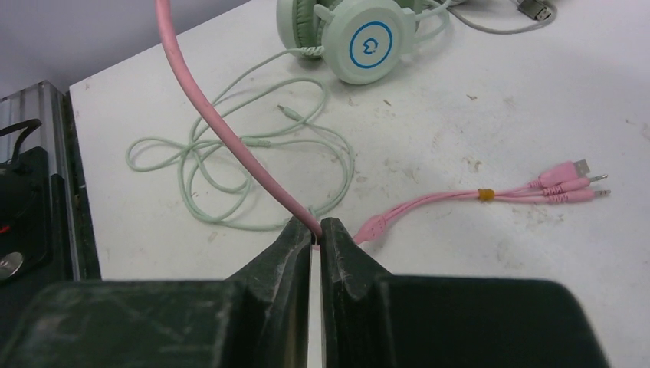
Looking through the camera, point (x=360, y=69) is about 38.1 centimeters away.
Of the two, point (x=67, y=116) and point (x=37, y=231), the one nearest the camera is point (x=37, y=231).
The z-distance from the camera to point (x=357, y=66) is 37.7 centimeters.
Seen from the camera, point (x=261, y=158) lies at a depth of 36.9 centimeters.
The estimated depth of point (x=625, y=67) from the camera is 35.1 centimeters.
Along the camera's viewing axis, point (x=51, y=173) is 41.5 centimeters out.
